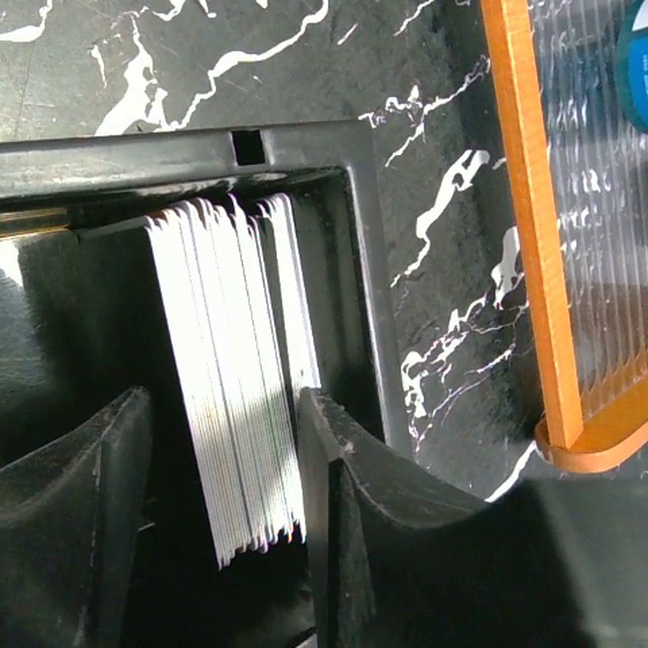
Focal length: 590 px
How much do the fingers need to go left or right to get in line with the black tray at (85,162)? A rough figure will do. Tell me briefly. 20 mm left, roughly.
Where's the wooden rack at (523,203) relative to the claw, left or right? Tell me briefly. Hmm, right.
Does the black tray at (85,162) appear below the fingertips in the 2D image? No.
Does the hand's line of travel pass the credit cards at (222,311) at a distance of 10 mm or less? No.
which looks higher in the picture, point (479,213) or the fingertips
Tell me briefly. In the picture, point (479,213) appears higher than the fingertips.
